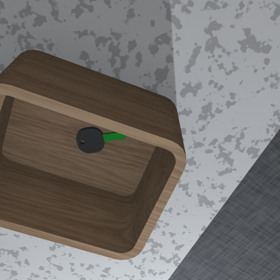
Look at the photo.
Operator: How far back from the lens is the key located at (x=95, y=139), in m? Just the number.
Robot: 0.321
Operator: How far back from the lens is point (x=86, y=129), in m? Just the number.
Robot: 0.317
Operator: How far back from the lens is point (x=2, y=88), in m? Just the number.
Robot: 0.228
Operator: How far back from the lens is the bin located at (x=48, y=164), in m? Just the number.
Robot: 0.338
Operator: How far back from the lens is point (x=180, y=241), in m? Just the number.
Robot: 0.384
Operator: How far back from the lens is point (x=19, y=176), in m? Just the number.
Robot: 0.323
